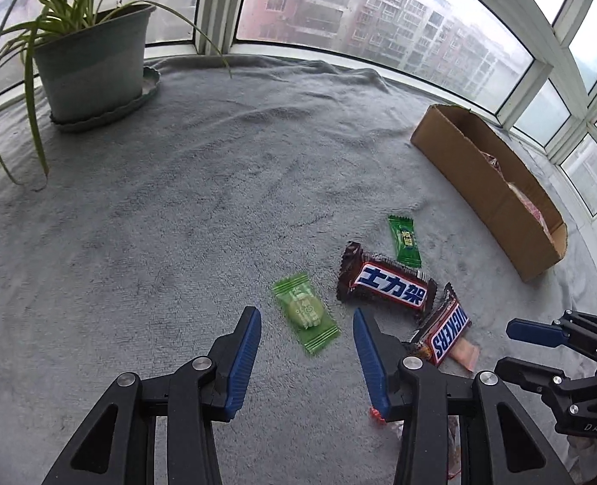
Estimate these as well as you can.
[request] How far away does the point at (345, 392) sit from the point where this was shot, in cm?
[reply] 13.5 centimeters
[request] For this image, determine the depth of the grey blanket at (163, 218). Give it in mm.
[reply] 167 millimeters
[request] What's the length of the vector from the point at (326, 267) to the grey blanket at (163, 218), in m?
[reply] 0.119 meters
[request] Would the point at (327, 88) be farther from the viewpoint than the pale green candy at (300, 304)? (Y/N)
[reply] Y
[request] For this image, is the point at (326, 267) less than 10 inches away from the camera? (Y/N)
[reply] Y
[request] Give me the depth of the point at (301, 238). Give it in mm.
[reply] 187 millimeters
